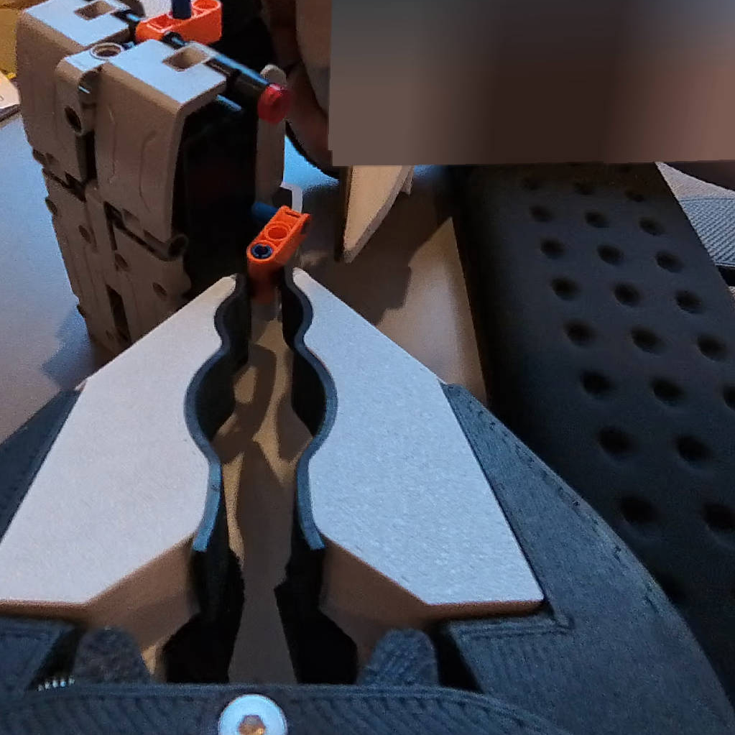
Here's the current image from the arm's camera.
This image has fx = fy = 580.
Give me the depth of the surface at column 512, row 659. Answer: The depth is 2.5 inches.
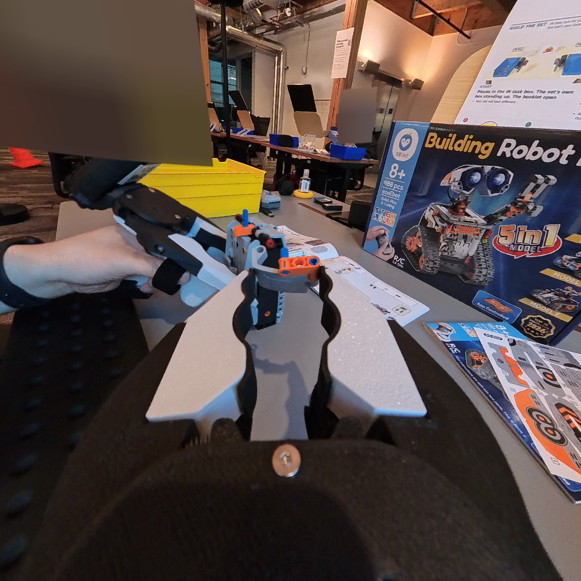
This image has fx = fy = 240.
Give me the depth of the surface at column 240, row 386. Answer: The depth is 2.8 inches.
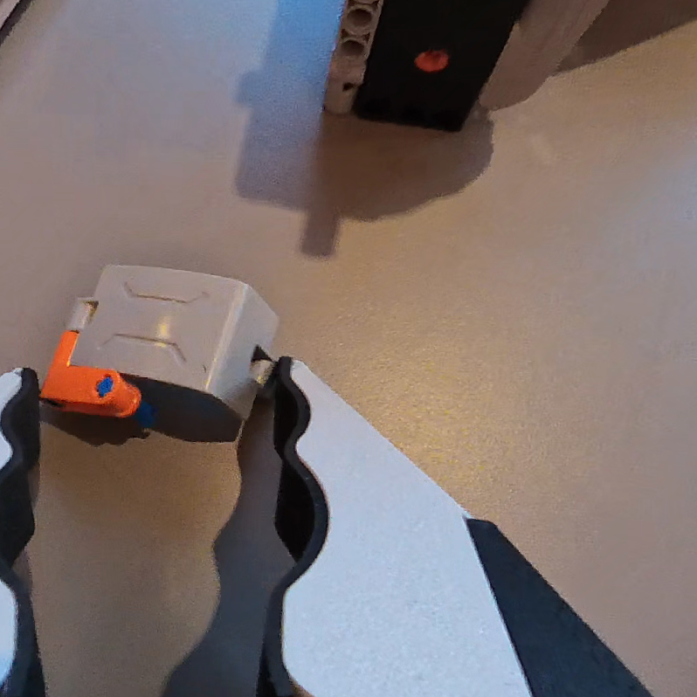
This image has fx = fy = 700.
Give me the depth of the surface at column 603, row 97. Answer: The depth is 7.7 inches.
